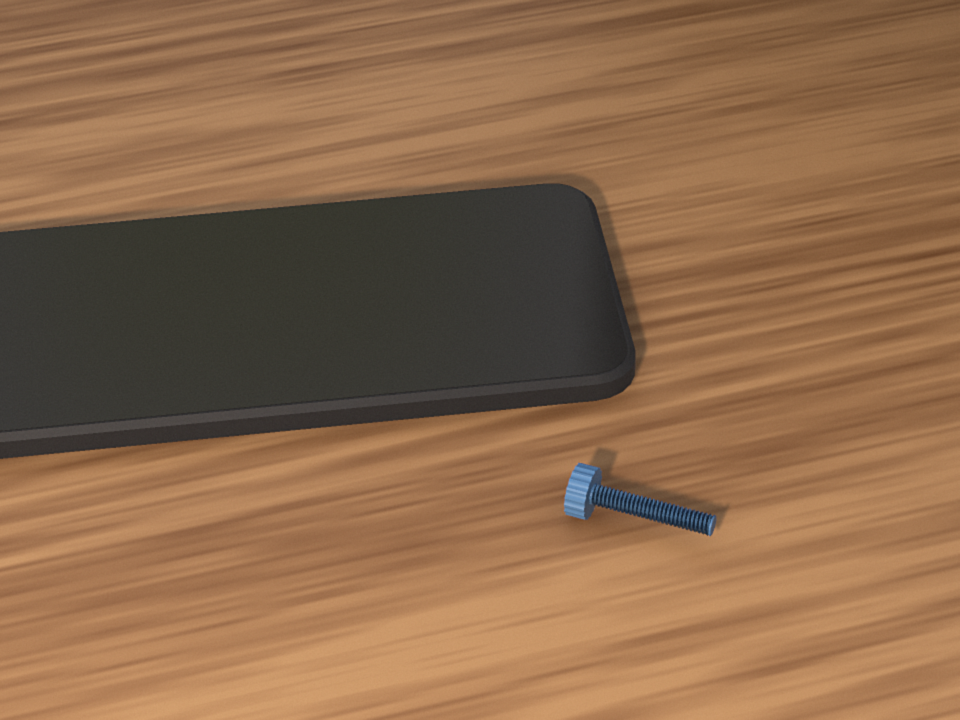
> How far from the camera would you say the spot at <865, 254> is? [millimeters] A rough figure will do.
628 millimetres
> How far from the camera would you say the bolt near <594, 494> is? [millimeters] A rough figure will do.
553 millimetres
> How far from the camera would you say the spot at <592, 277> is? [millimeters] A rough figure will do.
609 millimetres
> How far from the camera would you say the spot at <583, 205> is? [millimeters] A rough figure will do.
630 millimetres
